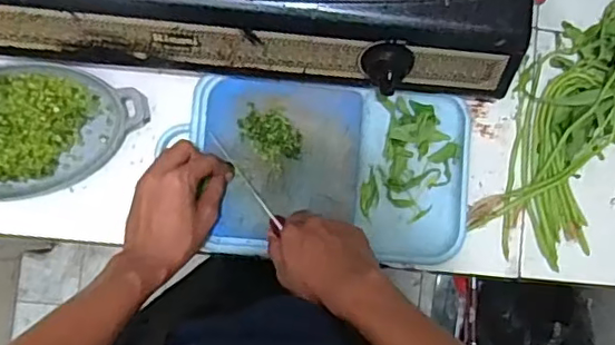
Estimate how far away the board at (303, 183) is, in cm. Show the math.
Endpoints: (156, 151), (468, 171)
Real span ≈ 34.1 cm
Span in pixels = √((468 − 156)² + (171 − 151)²) = 313 px
Focal length ≈ 630 px
Depth = focal length × real span / span in pixels = 630 × 34.1 / 313 = 68.6 cm
